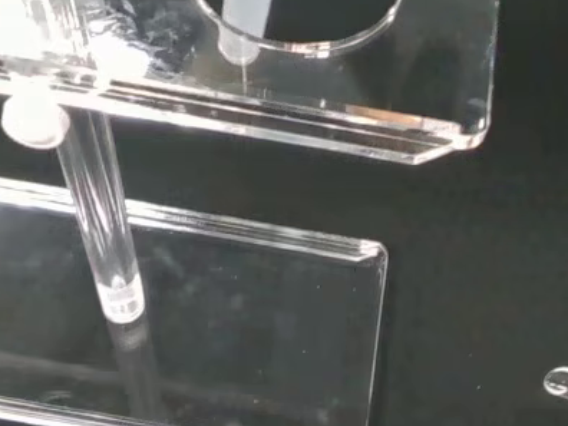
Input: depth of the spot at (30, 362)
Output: Roughly 33.2 cm.
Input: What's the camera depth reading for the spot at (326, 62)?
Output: Roughly 17.5 cm.
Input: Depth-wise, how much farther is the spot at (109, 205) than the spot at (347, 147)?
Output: Roughly 10.5 cm.
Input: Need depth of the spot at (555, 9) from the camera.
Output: Roughly 45.1 cm.
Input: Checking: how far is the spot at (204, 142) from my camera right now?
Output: Roughly 39.4 cm.
